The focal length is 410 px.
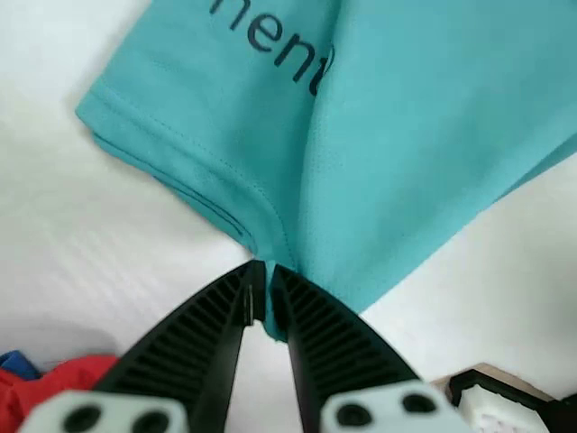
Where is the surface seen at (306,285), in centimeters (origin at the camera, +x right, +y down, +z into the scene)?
(0.5, 2.0, 11.8)

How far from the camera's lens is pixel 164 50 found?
0.158 meters

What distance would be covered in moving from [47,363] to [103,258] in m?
0.079

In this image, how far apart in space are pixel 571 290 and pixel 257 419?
18.7 cm

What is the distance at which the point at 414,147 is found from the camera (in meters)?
0.169

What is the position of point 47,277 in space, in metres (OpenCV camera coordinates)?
(-0.118, 0.029, 0.200)

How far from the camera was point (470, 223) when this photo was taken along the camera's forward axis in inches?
7.53

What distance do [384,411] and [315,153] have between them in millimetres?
102

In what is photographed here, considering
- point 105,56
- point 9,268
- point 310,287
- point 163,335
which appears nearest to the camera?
point 163,335

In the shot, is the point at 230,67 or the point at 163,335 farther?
the point at 230,67

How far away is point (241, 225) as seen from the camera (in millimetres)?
179

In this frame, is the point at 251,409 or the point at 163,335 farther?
the point at 251,409

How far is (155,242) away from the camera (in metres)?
0.193

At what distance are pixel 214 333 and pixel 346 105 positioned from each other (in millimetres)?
102

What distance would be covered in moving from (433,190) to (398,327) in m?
0.083

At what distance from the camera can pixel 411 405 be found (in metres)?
0.077

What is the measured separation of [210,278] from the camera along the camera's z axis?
202 millimetres

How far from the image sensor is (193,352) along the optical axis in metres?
0.090

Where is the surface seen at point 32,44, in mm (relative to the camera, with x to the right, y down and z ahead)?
(-98, -66, 156)

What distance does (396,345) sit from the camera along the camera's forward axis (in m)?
0.222

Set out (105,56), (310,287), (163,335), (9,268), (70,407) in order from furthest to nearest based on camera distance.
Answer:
(9,268)
(105,56)
(310,287)
(163,335)
(70,407)

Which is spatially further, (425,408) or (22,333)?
(22,333)

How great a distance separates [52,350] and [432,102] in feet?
0.739
